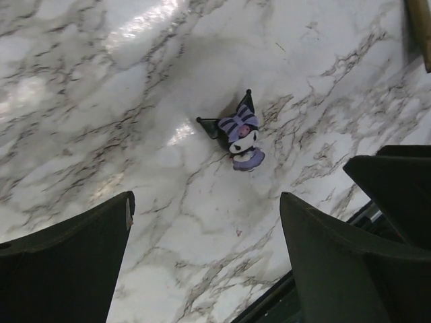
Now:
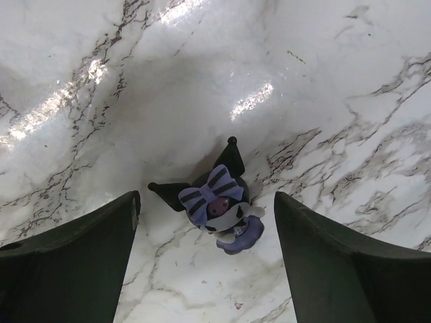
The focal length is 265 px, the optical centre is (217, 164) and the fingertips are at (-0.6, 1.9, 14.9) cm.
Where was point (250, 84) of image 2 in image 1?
[255, 61]
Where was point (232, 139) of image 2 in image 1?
[249, 91]
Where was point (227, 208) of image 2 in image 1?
[248, 132]
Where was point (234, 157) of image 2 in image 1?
[249, 103]
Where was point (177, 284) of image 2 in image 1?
[198, 210]
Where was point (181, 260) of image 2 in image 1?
[203, 189]
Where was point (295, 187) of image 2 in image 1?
[278, 135]
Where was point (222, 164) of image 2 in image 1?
[244, 104]
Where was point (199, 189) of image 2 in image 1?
[232, 118]
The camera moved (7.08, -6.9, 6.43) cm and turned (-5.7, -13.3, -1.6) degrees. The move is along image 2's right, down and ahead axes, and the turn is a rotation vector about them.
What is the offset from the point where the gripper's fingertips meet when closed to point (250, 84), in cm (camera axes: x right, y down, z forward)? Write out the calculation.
Same point in image 1: (255, 61)
Lens distortion: small
Corrected for the turn = (255, 61) rotated by (5.7, 13.3, 1.6) degrees = (328, 23)
Disparity in x = 328 - 250 = 78 px
Pixels from centre = 328 - 217 = 111 px
Depth = (focal length × move right - pixels from centre × move ahead) / disparity = (265 × 7.08 - 111 × 6.43) / 78 = (1876.2 - 713.73) / 78 = 1162.47 / 78 = 14.9 cm
Right of the camera = (x - centre x) × depth / focal length = (250 - 217) × 14.9 / 265 = 1.9 cm
Down from the camera = (y - centre y) × depth / focal length = (84 - 164) × 14.9 / 265 = -4.5 cm
From the fingertips = (right, down, depth) - fingertips = (1.9, -4.5, 14.9) - (-0.6, 1.9, 14.9) = (2.5, -6.4, 0.0) cm
Between the fingers? no
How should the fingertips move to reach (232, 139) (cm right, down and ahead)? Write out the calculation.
Same point in image 1: (249, 91)
Lens distortion: small
Corrected for the turn = (249, 91) rotated by (5.7, 13.3, 1.6) degrees = (319, 58)
Disparity in x = 319 - 232 = 87 px
Pixels from centre = 319 - 217 = 102 px
Depth = (focal length × move right - pixels from centre × move ahead) / disparity = (265 × 7.08 - 102 × 6.43) / 87 = (1876.2 - 655.86) / 87 = 1220.34 / 87 = 14.0 cm
Right of the camera = (x - centre x) × depth / focal length = (232 - 217) × 14.0 / 265 = 0.8 cm
Down from the camera = (y - centre y) × depth / focal length = (139 - 164) × 14.0 / 265 = -1.3 cm
From the fingertips = (right, down, depth) - fingertips = (0.8, -1.3, 14.0) - (-0.6, 1.9, 14.9) = (1.4, -3.2, -0.9) cm
Between the fingers? no
